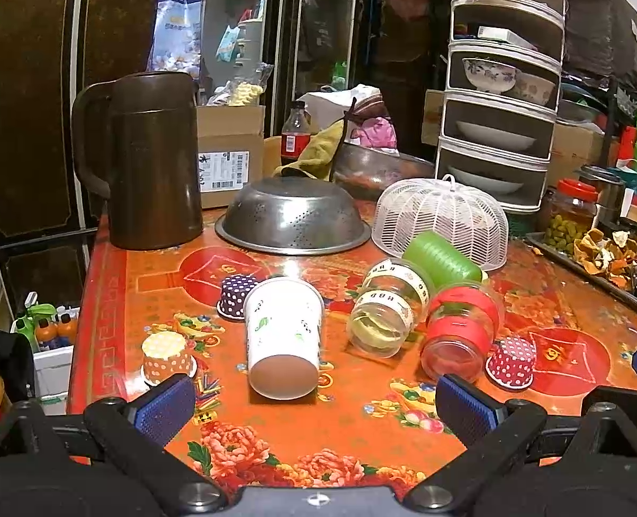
### When you look at this photo, can you tell me which of the two, the upturned steel colander at 293,216 or the orange floral table at 314,436, is positioned farther away from the camera that took it?
upturned steel colander

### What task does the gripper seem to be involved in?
It seems to be handling or sorting the cups and small containers on the table.

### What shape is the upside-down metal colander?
It is a rounded dome with a wide circular rim.

### So how far away from us is the dish rack at 500,76 in this picture in cm?
58.3

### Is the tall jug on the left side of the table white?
No, the tall jug is dark brown.

### the green cup at 441,256 or the surface at 370,227 nearer to camera
green cup at 441,256

### What depth does the camera see the white paper cup at 283,333 at in cm?
27.7

